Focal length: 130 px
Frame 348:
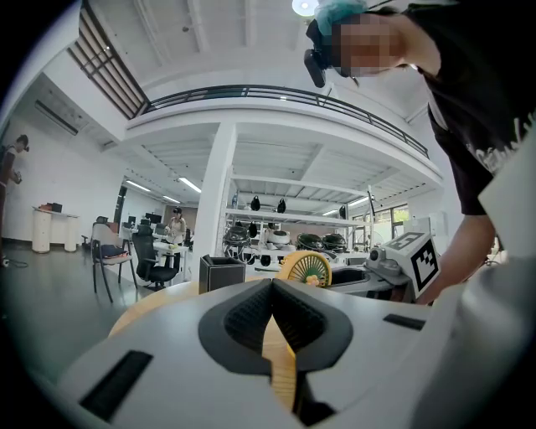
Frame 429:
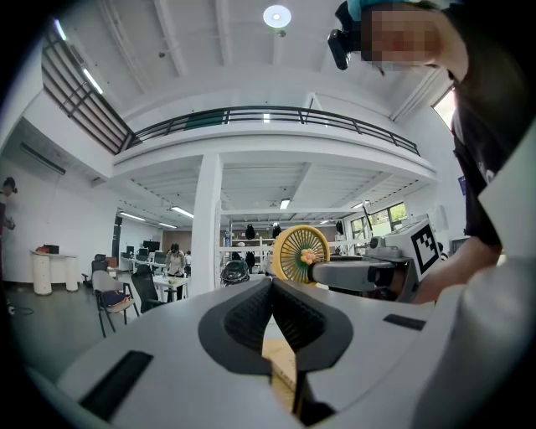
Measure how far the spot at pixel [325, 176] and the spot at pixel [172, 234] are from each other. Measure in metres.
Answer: roughly 7.00 m
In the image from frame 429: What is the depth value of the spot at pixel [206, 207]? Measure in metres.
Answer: roughly 1.32 m
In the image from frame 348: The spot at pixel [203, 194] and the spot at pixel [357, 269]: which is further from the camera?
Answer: the spot at pixel [203, 194]
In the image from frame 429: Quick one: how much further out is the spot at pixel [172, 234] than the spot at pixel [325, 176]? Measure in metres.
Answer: roughly 2.86 m
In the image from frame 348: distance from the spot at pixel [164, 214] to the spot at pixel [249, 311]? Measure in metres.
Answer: roughly 7.59 m
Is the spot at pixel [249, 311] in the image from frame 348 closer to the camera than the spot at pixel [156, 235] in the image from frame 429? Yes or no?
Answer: yes
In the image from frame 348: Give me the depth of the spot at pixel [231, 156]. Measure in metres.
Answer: roughly 1.54 m
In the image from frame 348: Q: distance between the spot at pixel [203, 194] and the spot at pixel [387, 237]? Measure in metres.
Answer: roughly 6.29 m
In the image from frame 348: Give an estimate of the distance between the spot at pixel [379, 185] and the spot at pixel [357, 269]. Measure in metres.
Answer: roughly 4.49 m
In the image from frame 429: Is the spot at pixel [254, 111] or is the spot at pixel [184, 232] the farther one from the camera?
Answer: the spot at pixel [184, 232]
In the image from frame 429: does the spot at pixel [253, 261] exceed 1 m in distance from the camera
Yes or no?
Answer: yes
